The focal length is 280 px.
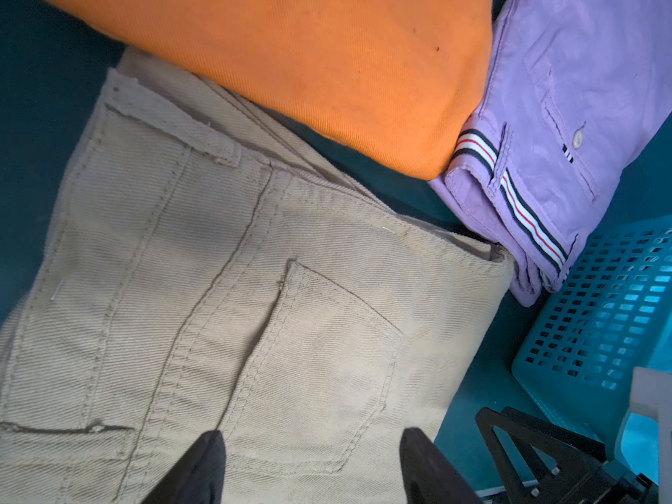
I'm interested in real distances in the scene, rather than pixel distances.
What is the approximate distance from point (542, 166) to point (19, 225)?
35.0 centimetres

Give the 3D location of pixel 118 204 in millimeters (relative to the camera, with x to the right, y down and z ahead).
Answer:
(-99, -20, 122)

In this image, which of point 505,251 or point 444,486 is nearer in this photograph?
point 444,486

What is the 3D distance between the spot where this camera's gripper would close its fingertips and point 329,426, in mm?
122

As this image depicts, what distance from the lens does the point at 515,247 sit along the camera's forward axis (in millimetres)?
255

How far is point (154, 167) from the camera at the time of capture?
12.5 centimetres

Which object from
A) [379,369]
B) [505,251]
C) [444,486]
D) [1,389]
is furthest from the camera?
[505,251]

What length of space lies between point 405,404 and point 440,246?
4.90 inches

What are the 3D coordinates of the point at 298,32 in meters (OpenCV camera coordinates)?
(-0.019, -0.100, 0.138)

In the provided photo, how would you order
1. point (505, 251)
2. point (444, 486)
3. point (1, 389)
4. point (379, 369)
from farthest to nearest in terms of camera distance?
1. point (505, 251)
2. point (379, 369)
3. point (1, 389)
4. point (444, 486)

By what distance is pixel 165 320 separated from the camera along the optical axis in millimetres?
141

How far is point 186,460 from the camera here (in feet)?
0.236

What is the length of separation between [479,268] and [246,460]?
0.213 meters

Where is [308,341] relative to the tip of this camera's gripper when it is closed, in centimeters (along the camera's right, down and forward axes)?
(-1.1, 0.1, 8.2)

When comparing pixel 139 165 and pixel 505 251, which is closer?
pixel 139 165

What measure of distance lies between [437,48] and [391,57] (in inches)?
1.35

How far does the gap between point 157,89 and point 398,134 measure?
0.433 feet

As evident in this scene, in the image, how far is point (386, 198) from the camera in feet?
0.699

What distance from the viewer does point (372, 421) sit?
219mm

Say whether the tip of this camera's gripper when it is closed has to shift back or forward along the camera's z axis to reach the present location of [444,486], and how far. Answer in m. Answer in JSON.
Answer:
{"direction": "back", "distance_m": 0.028}

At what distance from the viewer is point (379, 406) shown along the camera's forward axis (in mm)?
218

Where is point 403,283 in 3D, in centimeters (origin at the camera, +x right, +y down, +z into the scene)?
(4.7, 2.1, 20.0)

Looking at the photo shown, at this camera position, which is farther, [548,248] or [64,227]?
[548,248]

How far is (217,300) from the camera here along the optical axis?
14.9cm

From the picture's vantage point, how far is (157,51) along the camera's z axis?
119mm

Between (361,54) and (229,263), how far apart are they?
126mm

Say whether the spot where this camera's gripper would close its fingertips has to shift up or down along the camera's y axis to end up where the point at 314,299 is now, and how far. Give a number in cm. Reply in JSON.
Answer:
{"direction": "up", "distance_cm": 2.5}
